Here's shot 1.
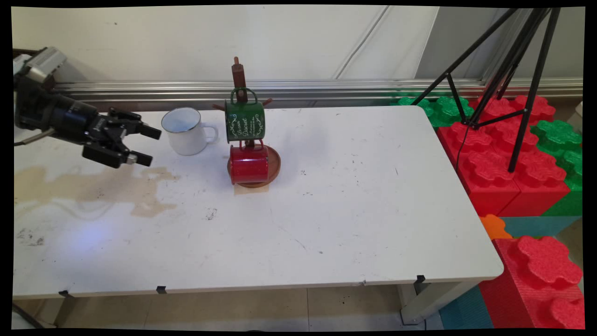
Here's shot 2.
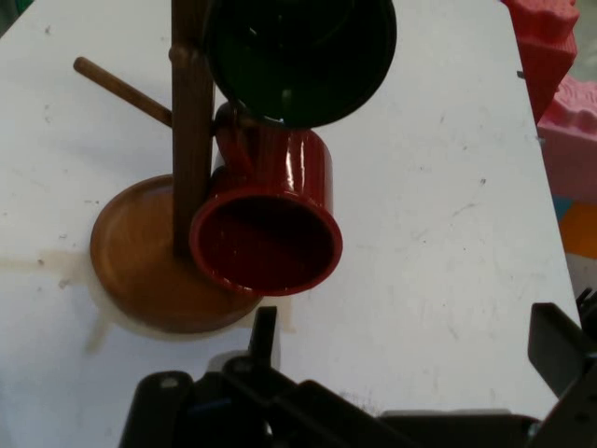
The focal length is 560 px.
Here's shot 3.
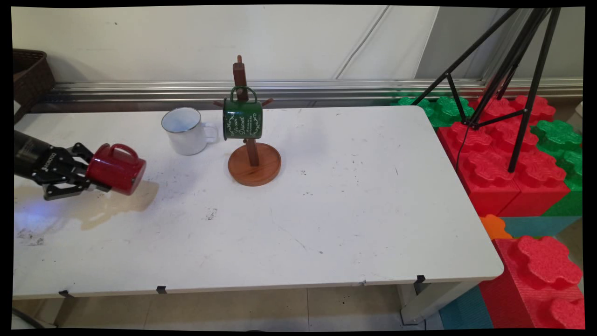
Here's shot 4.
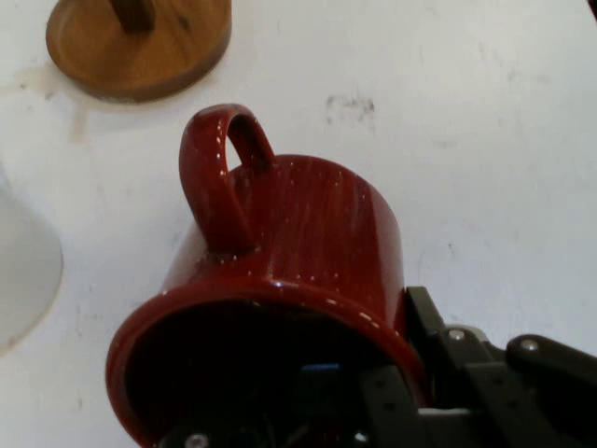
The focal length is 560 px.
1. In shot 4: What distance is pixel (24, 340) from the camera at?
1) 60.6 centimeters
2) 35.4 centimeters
2
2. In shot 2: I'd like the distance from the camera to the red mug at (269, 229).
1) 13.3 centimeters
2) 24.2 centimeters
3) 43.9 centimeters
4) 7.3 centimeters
3
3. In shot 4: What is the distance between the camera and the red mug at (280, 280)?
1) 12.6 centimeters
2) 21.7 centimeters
1
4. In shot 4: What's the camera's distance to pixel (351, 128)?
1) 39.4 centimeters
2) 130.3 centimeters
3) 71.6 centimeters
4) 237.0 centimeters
1
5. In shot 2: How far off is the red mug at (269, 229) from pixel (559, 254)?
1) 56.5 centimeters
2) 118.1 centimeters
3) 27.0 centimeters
3
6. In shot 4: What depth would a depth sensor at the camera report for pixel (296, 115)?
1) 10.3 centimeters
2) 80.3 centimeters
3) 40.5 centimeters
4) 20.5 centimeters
3
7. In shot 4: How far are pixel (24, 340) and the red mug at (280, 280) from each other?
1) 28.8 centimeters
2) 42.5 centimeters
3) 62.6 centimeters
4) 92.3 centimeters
1
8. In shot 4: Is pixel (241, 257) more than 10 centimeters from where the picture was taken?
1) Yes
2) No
1
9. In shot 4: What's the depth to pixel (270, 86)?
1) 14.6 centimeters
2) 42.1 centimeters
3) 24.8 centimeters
2
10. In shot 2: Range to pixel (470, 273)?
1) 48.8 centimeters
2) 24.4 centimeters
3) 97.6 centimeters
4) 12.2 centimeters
1
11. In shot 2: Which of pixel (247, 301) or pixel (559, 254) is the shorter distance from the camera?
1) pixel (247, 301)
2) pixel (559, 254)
1
